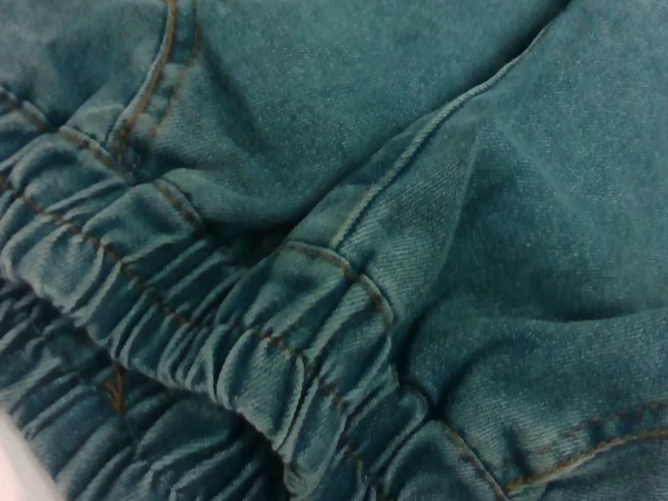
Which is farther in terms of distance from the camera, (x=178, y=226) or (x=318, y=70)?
(x=318, y=70)

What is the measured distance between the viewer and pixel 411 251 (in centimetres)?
19.7

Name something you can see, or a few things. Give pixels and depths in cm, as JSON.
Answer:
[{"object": "waistband", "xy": [168, 380], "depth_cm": 18.3}]

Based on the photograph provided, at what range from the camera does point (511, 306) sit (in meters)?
0.214

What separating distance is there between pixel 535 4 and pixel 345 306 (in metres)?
0.157

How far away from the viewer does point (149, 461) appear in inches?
6.91

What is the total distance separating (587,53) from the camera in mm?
252

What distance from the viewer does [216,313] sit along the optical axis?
0.188 m

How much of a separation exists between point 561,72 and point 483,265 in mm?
72

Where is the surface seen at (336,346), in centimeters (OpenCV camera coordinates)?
(0.1, 2.2, 18.1)

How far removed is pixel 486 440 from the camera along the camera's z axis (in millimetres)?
191

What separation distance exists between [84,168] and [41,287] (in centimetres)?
3.4

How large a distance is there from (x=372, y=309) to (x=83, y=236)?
6.9 centimetres

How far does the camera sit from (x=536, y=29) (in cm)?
27.8

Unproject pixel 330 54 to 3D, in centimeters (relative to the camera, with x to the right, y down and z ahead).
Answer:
(-0.1, -5.9, 23.9)

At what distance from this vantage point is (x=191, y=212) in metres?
0.191

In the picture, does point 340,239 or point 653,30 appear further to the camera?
point 653,30
